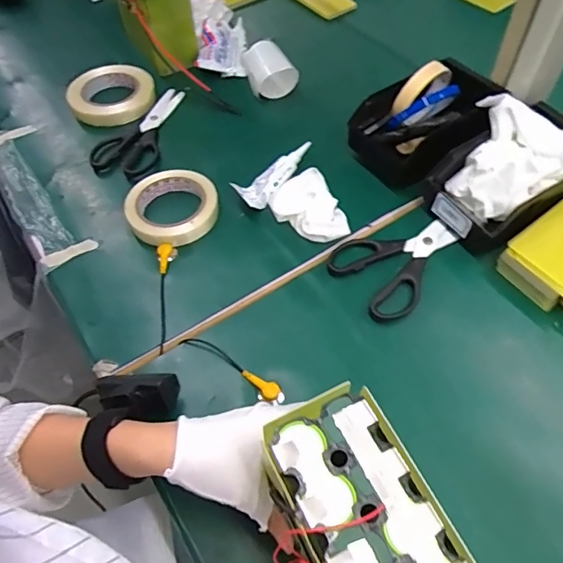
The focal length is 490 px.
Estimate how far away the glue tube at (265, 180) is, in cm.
62.6
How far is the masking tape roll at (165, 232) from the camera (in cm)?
60.3
